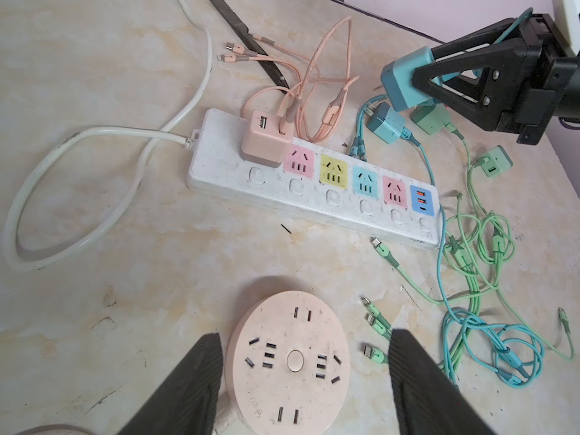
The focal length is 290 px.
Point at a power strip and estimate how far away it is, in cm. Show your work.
Location: (326, 187)
Edge pixels: (307, 218), (327, 148)
Apparent size = √((327 − 307)² + (218 − 148)²) = 73 px
Physical size ≈ 8.2 cm
Distance = focal length × physical size ÷ apparent size = 290 × 8.2 ÷ 73 = 32.6 cm
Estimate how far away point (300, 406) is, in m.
0.219
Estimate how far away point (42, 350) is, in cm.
19.5
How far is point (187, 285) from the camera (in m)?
0.246
